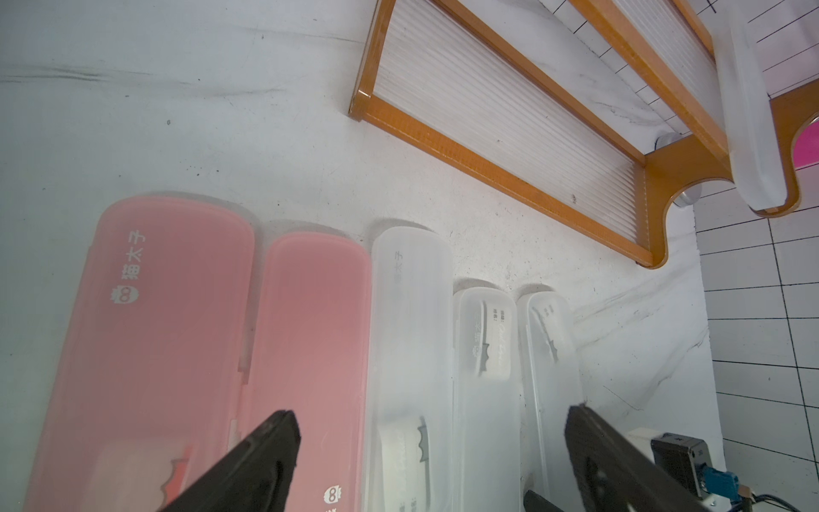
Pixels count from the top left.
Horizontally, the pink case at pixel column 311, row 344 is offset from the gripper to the left.
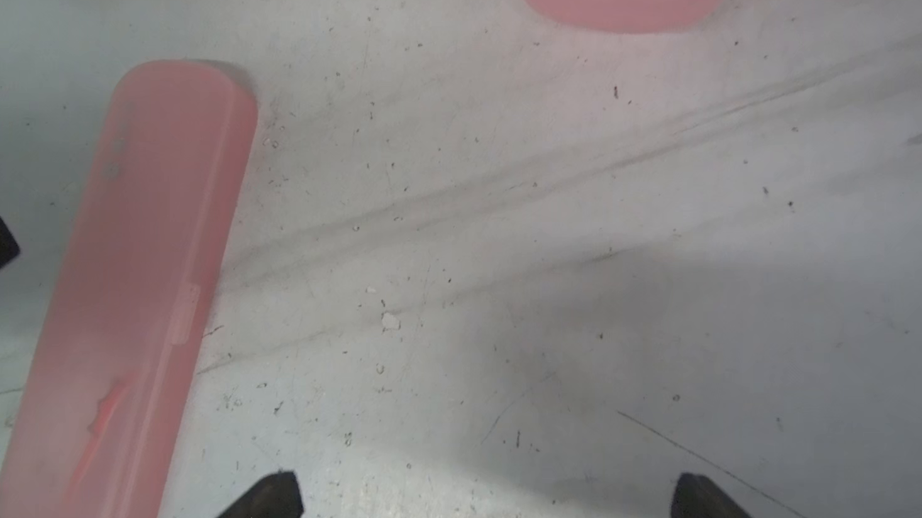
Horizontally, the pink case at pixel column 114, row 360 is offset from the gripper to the left.
